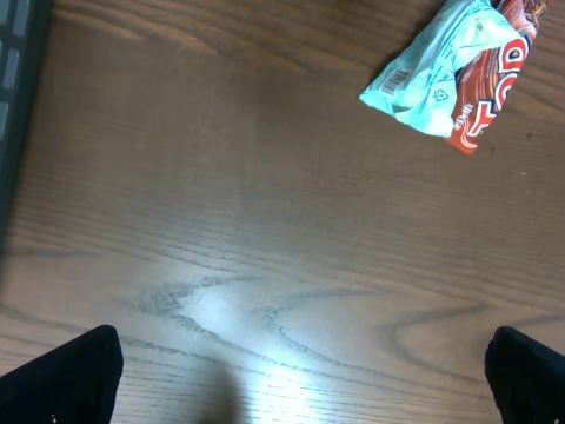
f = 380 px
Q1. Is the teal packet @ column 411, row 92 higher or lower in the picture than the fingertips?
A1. higher

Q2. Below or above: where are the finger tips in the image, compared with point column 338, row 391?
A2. above

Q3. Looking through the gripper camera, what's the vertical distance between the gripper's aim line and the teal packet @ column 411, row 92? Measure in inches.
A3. 1.0 in up

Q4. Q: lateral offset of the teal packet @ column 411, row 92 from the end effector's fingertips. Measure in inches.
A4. 3.3 in right

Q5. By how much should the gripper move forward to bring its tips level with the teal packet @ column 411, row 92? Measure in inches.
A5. approx. 9.2 in

